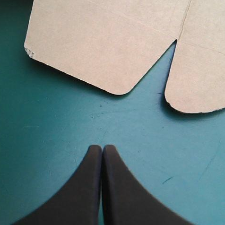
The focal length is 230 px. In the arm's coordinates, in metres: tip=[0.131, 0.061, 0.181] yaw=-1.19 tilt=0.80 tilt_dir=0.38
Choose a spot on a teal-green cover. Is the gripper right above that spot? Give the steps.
Teal-green cover: pixel (19, 140)
Where the gripper would land: (99, 183)
Gap right in the image: about -0.079 m
Gap up in the image: about 0.039 m
Image right, in the arm's axes = (cos(yaw), sin(yaw)) = (cos(-1.19), sin(-1.19)) = (0.372, -0.928)
Image up, in the arm's axes = (-sin(yaw), cos(yaw)) = (0.928, 0.372)
Move = gap right * image right + gap up * image up = -0.079 * (0.372, -0.928) + 0.039 * (0.928, 0.372) = (0.007, 0.088) m
Target = tip + move = (0.131, 0.061) + (0.007, 0.088) = (0.138, 0.149) m
Distance to move = sqrt(0.007^2 + 0.088^2) = 0.088 m
Lined up (within 0.02 m)? 0.088 >= 0.02, so no
